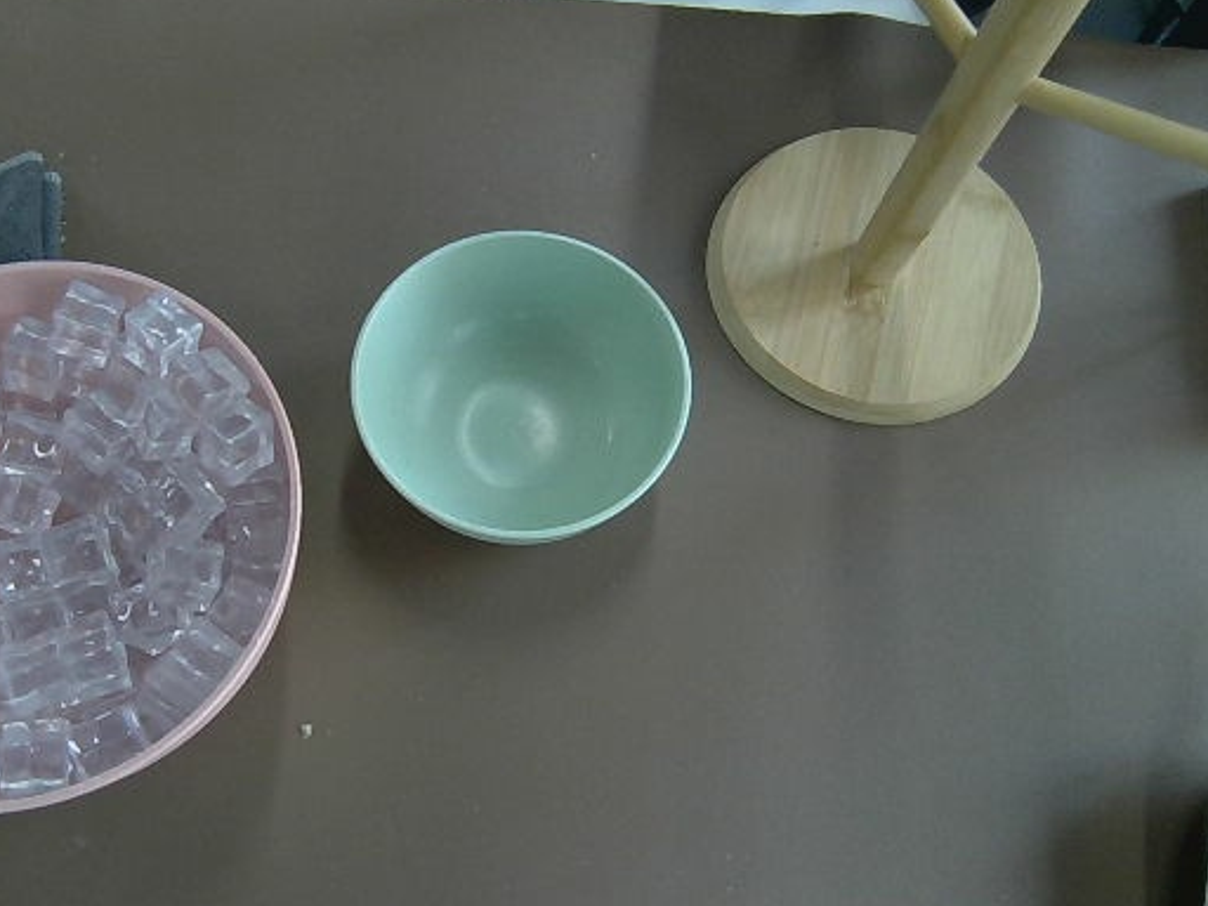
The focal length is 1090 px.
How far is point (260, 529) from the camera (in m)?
0.386
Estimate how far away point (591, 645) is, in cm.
45.4
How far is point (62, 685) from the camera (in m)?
0.392
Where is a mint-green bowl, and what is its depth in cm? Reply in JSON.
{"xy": [522, 383], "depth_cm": 47.9}
